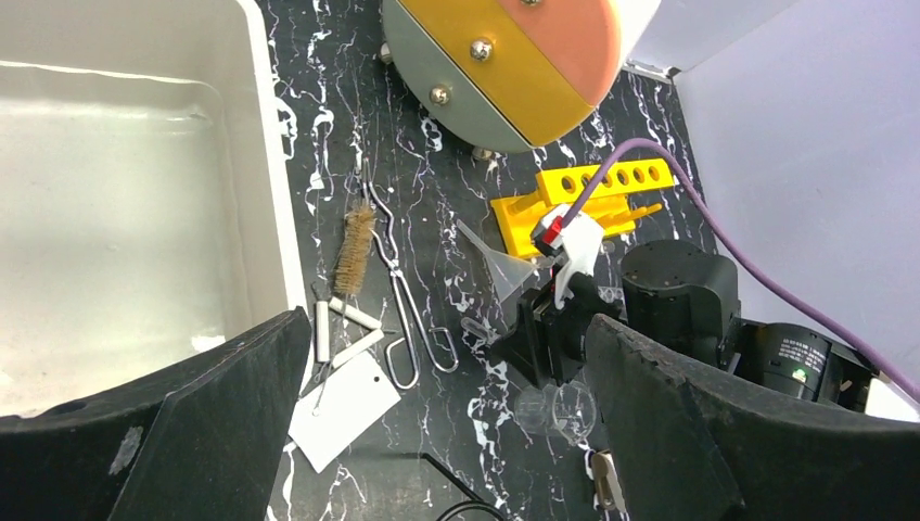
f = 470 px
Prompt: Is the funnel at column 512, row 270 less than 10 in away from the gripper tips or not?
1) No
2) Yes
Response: 1)

